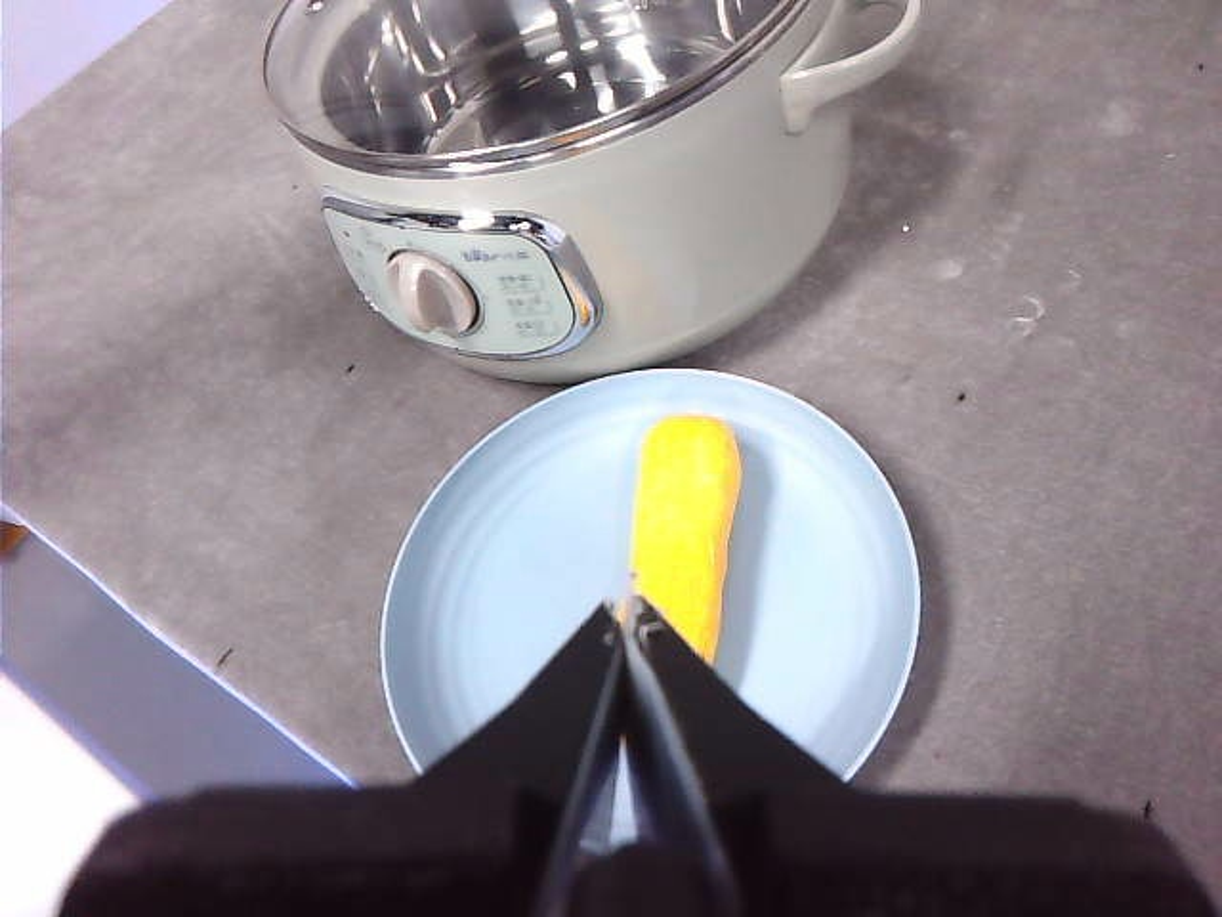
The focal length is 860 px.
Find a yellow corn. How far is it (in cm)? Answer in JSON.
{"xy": [686, 530], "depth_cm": 32.2}
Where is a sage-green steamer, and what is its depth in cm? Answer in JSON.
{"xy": [629, 230], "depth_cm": 31.9}
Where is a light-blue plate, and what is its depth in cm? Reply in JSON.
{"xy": [499, 574], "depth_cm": 35.9}
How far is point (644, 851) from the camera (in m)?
0.070
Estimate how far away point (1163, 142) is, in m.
0.413
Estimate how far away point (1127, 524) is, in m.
0.315
